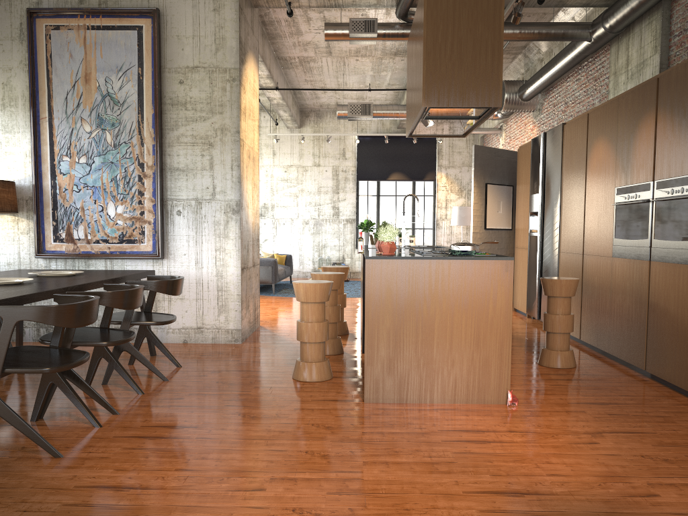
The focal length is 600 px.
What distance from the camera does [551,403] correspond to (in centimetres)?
513

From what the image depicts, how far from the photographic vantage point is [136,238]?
25.0 ft

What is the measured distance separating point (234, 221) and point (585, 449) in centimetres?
508

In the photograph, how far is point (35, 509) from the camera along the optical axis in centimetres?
312

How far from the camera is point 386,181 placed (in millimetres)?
18729

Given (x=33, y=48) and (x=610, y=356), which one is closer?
(x=610, y=356)

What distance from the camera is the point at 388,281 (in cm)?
503

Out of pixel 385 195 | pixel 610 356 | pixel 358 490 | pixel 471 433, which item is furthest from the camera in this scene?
pixel 385 195

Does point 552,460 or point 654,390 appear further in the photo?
point 654,390

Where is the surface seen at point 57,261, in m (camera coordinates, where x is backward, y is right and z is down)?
(-7.73, -3.72, -0.21)

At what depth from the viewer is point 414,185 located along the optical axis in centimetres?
1869

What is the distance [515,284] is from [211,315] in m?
5.87

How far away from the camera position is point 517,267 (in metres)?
10.9

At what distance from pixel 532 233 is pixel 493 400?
532cm

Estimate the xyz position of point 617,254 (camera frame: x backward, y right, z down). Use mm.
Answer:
(-6724, 3084, -259)

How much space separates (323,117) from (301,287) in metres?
13.7

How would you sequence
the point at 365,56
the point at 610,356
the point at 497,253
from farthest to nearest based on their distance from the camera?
1. the point at 365,56
2. the point at 497,253
3. the point at 610,356

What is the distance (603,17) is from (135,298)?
717 cm

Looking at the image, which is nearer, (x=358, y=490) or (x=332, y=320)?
(x=358, y=490)

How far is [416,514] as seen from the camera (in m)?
3.09

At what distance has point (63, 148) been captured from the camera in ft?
24.8

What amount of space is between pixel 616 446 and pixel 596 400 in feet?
3.84

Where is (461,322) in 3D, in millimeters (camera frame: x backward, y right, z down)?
(-5044, 999, 386)
